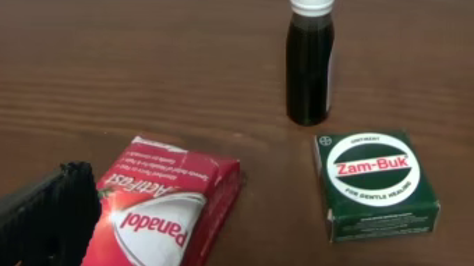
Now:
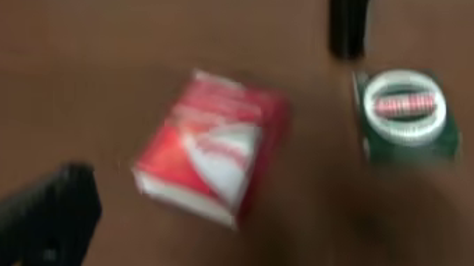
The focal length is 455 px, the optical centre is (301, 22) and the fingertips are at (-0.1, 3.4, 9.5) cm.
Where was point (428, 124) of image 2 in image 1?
[401, 190]
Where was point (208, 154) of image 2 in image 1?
[140, 231]
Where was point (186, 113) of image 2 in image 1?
[117, 183]
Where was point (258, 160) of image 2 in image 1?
[200, 237]
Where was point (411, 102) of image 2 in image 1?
[381, 166]
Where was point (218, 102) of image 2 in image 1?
[156, 169]
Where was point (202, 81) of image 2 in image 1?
[140, 146]
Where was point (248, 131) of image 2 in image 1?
[190, 202]
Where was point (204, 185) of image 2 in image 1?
out of view
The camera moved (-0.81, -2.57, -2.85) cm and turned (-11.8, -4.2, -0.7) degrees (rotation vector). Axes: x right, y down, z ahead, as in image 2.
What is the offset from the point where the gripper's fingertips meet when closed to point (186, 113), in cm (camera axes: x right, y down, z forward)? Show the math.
Same point in image 1: (117, 183)
Lens distortion: small
Corrected for the turn = (117, 183) rotated by (11.8, 4.2, 0.7) degrees = (161, 79)
Parallax in y = 79 - 113 = -34 px
Pixels from centre = 79 - 22 = 57 px
Depth = (focal length * move down - pixels from centre * move ahead) / parallax = (455 * (-2.57) - 57 * (-2.85)) / (-34) = (-1169.35 - (-162.45)) / (-34) = -1006.9 / (-34) = 29.6 cm
Right of the camera = (x - centre x) * depth / focal length = (186 - 301) * 29.6 / 455 = -7.5 cm
Down from the camera = (y - centre y) * depth / focal length = (113 - 22) * 29.6 / 455 = 5.9 cm
Offset = (right, down, depth) - fingertips = (-7.5, 5.9, 29.6) - (-0.1, 3.4, 9.5) = (-7.4, 2.5, 20.1) cm
Would closing now pinch that exact spot? no
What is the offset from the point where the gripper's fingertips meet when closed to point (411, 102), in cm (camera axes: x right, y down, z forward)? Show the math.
Same point in image 1: (381, 166)
Lens distortion: small
Corrected for the turn = (381, 166) rotated by (11.8, 4.2, 0.7) degrees = (411, 70)
Parallax in y = 70 - 102 = -32 px
Pixels from centre = 70 - 22 = 48 px
Depth = (focal length * move down - pixels from centre * move ahead) / parallax = (455 * (-2.57) - 48 * (-2.85)) / (-32) = (-1169.35 - (-136.8)) / (-32) = -1032.55 / (-32) = 32.3 cm
Right of the camera = (x - centre x) * depth / focal length = (411 - 301) * 32.3 / 455 = 7.8 cm
Down from the camera = (y - centre y) * depth / focal length = (102 - 22) * 32.3 / 455 = 5.7 cm
Offset = (right, down, depth) - fingertips = (7.8, 5.7, 32.3) - (-0.1, 3.4, 9.5) = (7.9, 2.3, 22.8) cm
Would closing now pinch that exact spot? no
